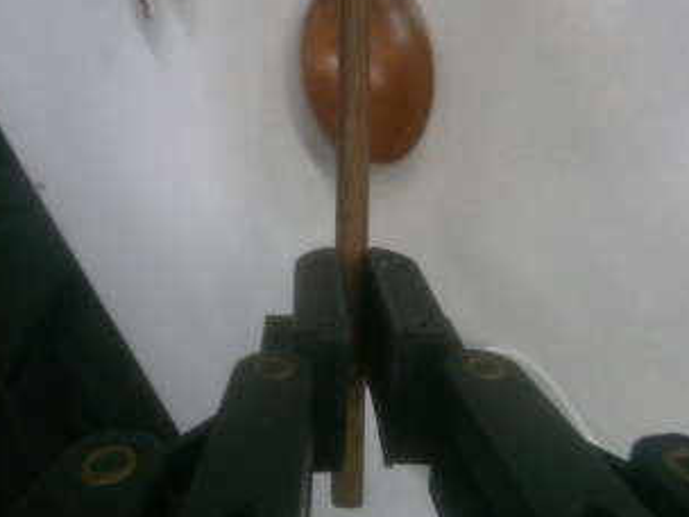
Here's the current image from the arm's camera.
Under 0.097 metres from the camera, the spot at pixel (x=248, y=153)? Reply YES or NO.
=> NO
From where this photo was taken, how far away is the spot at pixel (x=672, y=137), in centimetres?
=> 17.3 centimetres
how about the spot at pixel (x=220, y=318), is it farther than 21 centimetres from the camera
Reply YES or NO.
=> NO
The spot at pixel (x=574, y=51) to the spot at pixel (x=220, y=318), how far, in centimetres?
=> 14.8 centimetres
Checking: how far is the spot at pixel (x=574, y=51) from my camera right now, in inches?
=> 6.7 inches
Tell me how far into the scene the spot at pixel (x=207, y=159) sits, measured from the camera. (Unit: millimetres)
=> 157 millimetres
